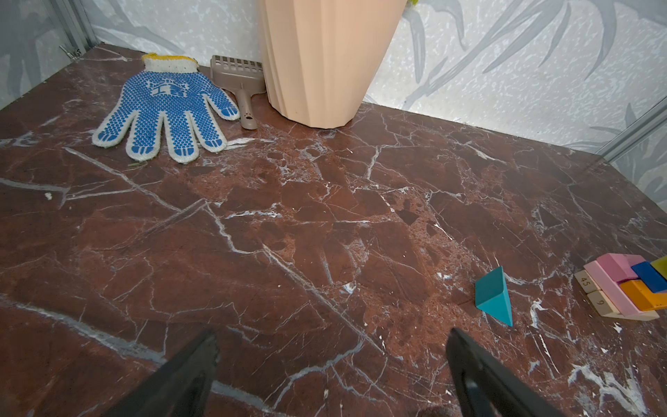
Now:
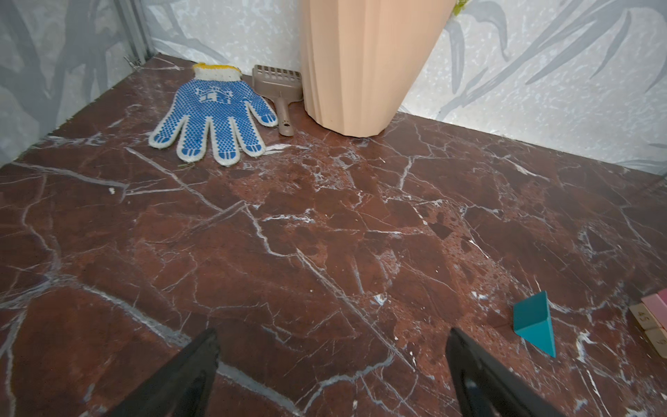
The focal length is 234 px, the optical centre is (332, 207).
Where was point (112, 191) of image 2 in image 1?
[48, 196]
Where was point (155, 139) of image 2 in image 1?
[100, 137]
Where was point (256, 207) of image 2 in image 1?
[218, 205]
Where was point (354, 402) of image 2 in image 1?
[325, 392]
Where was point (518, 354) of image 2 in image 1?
[479, 327]
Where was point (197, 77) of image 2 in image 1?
[147, 69]
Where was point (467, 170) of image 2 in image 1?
[432, 157]
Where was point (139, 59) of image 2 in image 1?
[78, 49]
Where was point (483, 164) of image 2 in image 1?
[446, 151]
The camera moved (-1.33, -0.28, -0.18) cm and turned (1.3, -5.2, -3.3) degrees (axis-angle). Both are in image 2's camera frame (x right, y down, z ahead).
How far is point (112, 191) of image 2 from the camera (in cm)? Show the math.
In image 1: (48, 196)
Lens distortion: small
Without the rotation = (48, 196) rotated by (-1.3, 5.2, 3.3) degrees = (97, 188)
Shift in x = 97 - 112 = -15 px
Pixels from centre = 97 - 332 = -235 px
Depth = (focal length * move right - pixels from centre * move ahead) / shift = (234 * (-1.33) - (-235) * (-0.18)) / (-15) = (-311.22 - 42.3) / (-15) = -353.52 / (-15) = 23.6 cm
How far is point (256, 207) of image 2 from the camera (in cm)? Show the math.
In image 1: (218, 205)
Lens distortion: small
Without the rotation = (218, 205) rotated by (-1.3, 5.2, 3.3) degrees = (243, 205)
Shift in x = 243 - 256 = -13 px
Pixels from centre = 243 - 332 = -89 px
Depth = (focal length * move right - pixels from centre * move ahead) / shift = (234 * (-1.33) - (-89) * (-0.18)) / (-13) = (-311.22 - 16.02) / (-13) = -327.24 / (-13) = 25.2 cm
